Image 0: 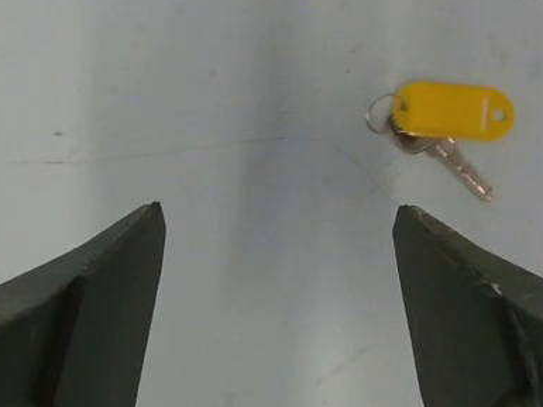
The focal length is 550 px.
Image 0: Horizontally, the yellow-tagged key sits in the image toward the right.
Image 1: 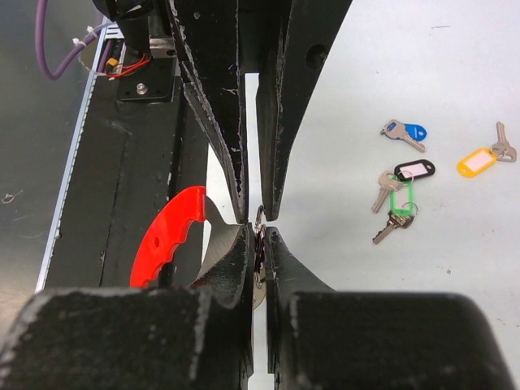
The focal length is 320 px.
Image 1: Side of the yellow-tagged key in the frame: right.
